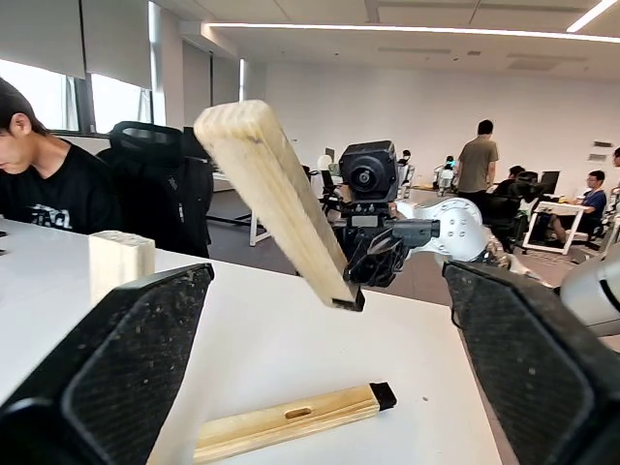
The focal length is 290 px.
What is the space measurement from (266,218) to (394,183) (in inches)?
4.79

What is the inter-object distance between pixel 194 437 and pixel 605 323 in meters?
0.407

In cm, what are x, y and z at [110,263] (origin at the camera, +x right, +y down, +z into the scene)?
(-13.5, 0.8, 19.1)

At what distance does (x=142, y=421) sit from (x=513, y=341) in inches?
3.14

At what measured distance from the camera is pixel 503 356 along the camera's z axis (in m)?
0.065

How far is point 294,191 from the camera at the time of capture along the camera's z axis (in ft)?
0.499

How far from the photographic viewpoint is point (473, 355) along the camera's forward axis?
0.081 meters

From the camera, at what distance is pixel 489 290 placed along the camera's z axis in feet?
0.239

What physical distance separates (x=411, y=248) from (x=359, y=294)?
0.069 m

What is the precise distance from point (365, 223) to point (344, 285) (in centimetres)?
6.2

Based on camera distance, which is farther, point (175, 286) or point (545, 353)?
point (175, 286)

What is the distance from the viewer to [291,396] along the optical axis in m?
0.364

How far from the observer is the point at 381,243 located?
24.0 cm

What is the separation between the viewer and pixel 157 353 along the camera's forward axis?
0.067 m

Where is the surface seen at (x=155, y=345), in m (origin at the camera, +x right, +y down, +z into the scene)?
(-0.037, 0.021, 0.066)

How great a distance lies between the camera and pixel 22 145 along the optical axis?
770mm

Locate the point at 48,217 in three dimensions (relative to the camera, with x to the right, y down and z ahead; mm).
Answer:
(-788, -99, 856)

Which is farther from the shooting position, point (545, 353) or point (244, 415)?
point (244, 415)

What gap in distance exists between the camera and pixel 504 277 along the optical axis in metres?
0.073

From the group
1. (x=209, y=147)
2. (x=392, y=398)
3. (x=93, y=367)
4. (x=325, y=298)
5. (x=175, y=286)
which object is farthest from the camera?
(x=392, y=398)

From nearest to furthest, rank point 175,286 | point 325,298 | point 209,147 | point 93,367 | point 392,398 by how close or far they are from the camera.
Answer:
1. point 93,367
2. point 175,286
3. point 209,147
4. point 325,298
5. point 392,398

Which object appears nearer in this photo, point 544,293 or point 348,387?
point 544,293
